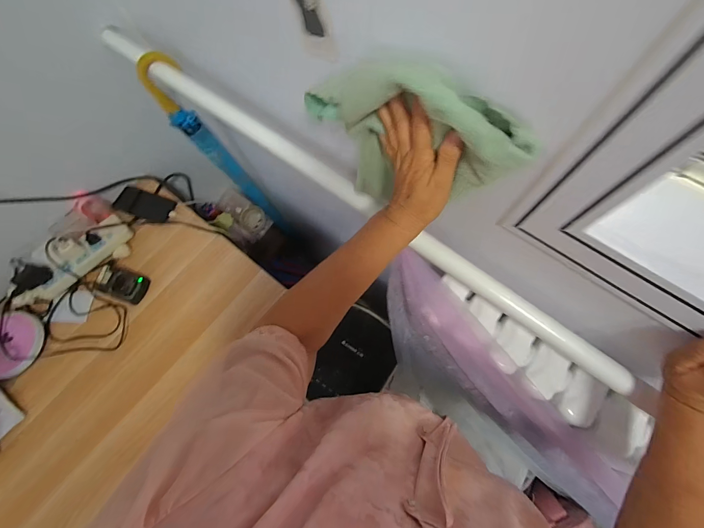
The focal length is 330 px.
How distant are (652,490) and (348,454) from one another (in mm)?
333

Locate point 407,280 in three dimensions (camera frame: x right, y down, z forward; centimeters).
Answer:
(9.2, 2.7, 53.9)

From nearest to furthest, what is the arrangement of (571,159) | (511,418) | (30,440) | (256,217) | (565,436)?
(571,159), (565,436), (511,418), (30,440), (256,217)

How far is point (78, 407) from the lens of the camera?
68.7 cm

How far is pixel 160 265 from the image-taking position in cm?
79.5

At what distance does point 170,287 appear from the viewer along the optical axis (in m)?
0.779

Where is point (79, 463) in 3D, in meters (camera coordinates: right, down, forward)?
(-0.557, 0.407, 0.665)

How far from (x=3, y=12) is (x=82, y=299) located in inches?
22.27

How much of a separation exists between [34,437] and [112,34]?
0.842 meters

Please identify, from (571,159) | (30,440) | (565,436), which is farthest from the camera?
(30,440)

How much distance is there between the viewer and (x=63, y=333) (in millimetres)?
755

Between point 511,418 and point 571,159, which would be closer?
point 571,159

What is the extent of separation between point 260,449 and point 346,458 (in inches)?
3.02

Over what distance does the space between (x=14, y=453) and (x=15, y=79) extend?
748 mm

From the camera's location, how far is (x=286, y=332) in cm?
36.9

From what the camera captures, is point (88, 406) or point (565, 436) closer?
point (565, 436)

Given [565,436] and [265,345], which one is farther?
[565,436]

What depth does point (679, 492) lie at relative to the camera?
328 mm

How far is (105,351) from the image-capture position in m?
0.733

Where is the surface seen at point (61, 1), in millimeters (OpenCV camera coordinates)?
(-580, -525, 649)

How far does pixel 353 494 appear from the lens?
23.5cm

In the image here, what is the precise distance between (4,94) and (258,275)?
0.583 metres

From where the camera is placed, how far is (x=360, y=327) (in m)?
0.888
